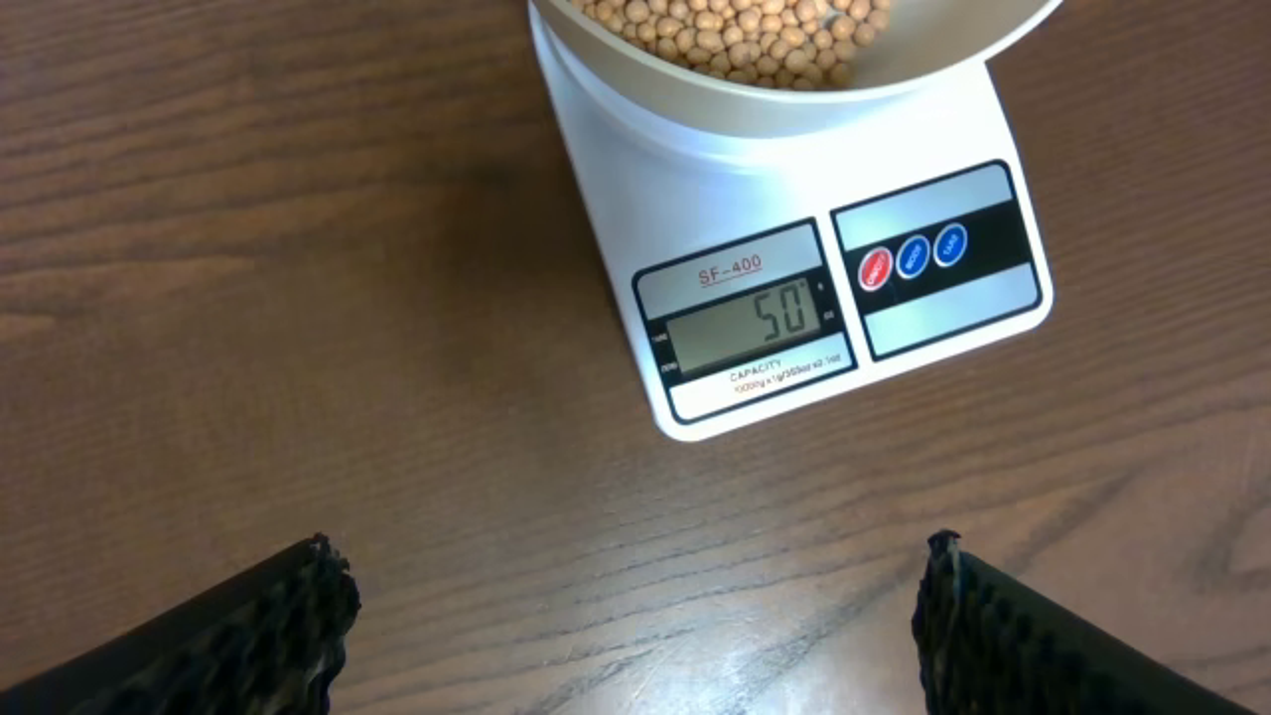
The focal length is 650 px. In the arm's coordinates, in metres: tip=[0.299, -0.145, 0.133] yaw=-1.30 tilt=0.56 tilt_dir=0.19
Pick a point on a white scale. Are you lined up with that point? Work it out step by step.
White scale: pixel (827, 259)
Where the gripper would land: (618, 491)
Error right in the image ≈ 0.072 m
Error up in the image ≈ 0.082 m
Image right, in the arm's axes = (cos(yaw), sin(yaw)) = (cos(-1.30), sin(-1.30)) = (0.267, -0.964)
Image up, in the arm's axes = (-sin(yaw), cos(yaw)) = (0.964, 0.267)
Move = error right · image right + error up · image up = 0.072 · (0.267, -0.964) + 0.082 · (0.964, 0.267) = (0.098, -0.048) m
New position = tip + move = (0.299, -0.145) + (0.098, -0.048) = (0.397, -0.193) m
Length of the move = √(0.098² + (-0.048)²) = 0.109 m
Lined up (within 0.02 m)? 0.109 ≥ 0.02, so no
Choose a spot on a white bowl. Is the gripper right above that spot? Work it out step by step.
White bowl: pixel (700, 98)
Where the gripper would land: (618, 491)
Error right in the image ≈ 0.016 m
Error up in the image ≈ 0.100 m
Image right, in the arm's axes = (cos(yaw), sin(yaw)) = (cos(-1.30), sin(-1.30)) = (0.267, -0.964)
Image up, in the arm's axes = (-sin(yaw), cos(yaw)) = (0.964, 0.267)
Move = error right · image right + error up · image up = 0.016 · (0.267, -0.964) + 0.100 · (0.964, 0.267) = (0.101, 0.011) m
New position = tip + move = (0.299, -0.145) + (0.101, 0.011) = (0.400, -0.134) m
Length of the move = √(0.101² + 0.011²) = 0.102 m
Lined up (within 0.02 m)? 0.102 ≥ 0.02, so no
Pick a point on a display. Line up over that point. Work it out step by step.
Display: pixel (765, 318)
Where the gripper would land: (618, 491)
Error right in the image ≈ 0.050 m
Error up in the image ≈ 0.061 m
Image right, in the arm's axes = (cos(yaw), sin(yaw)) = (cos(-1.30), sin(-1.30)) = (0.267, -0.964)
Image up, in the arm's axes = (-sin(yaw), cos(yaw)) = (0.964, 0.267)
Move = error right · image right + error up · image up = 0.050 · (0.267, -0.964) + 0.061 · (0.964, 0.267) = (0.072, -0.032) m
New position = tip + move = (0.299, -0.145) + (0.072, -0.032) = (0.371, -0.177) m
Length of the move = √(0.072² + (-0.032)²) = 0.079 m
Lined up already (within 0.02 m)? 0.079 ≥ 0.02, so no
